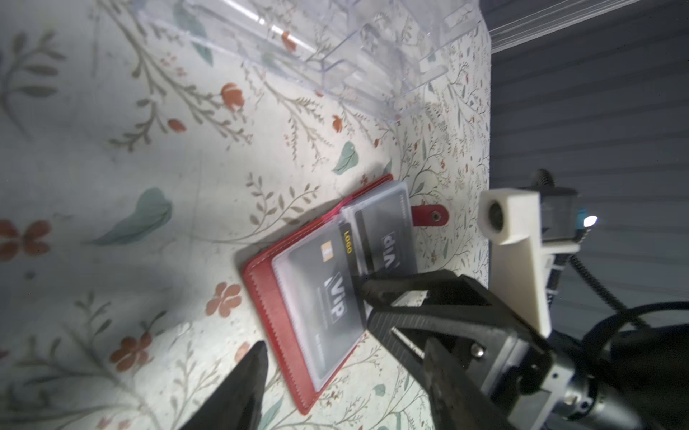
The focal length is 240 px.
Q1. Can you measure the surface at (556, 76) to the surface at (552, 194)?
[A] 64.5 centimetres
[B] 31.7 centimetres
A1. A

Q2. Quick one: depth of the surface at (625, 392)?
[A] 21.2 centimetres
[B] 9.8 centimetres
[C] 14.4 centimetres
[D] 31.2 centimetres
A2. C

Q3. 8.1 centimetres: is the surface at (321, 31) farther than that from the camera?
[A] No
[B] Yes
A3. B

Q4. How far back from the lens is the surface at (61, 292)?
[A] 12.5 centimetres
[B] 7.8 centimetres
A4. B

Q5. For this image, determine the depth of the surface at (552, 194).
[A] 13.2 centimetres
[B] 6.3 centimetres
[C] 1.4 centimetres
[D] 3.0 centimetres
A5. A

